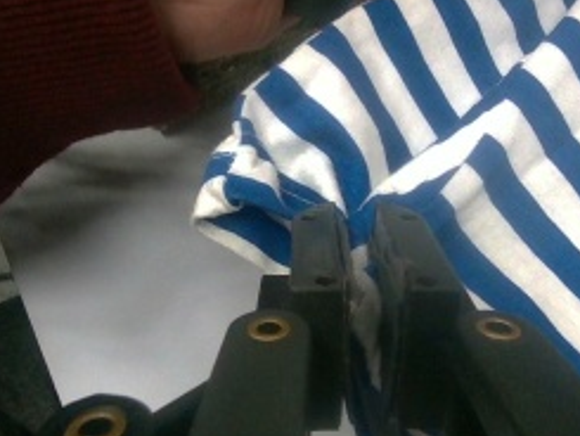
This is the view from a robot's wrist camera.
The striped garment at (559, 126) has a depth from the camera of 143 mm.
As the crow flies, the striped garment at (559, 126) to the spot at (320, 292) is 105 mm.
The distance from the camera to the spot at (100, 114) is 140 mm.
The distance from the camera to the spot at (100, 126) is 147 mm.
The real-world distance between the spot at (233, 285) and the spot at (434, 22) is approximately 107 mm.
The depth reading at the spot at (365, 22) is 142 mm.
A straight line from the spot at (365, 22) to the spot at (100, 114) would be 77 mm long.
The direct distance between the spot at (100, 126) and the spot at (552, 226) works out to 127 mm.
